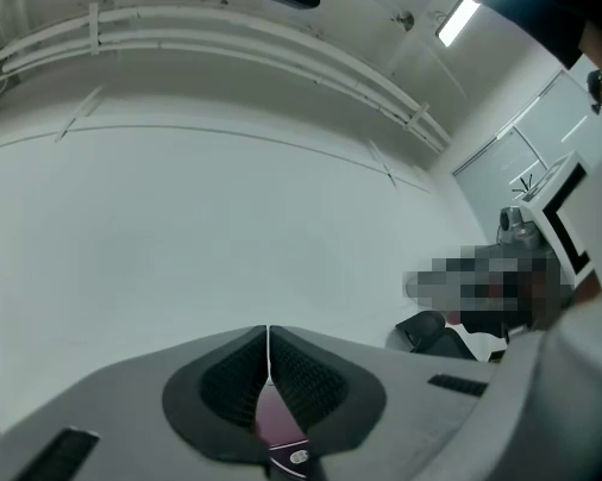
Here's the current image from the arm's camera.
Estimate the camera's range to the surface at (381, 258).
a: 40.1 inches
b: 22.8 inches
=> a
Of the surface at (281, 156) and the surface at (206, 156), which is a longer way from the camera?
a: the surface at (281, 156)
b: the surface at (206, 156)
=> a
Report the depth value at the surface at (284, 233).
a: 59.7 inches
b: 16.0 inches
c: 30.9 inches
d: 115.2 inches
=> c
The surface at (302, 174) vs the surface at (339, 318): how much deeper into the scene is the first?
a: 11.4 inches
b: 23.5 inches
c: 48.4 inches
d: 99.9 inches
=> a
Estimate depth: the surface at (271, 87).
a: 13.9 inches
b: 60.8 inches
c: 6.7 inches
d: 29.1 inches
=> b
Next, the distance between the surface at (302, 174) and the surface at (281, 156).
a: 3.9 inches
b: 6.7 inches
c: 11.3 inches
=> b
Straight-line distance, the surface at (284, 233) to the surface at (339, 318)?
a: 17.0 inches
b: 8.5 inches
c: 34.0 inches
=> a
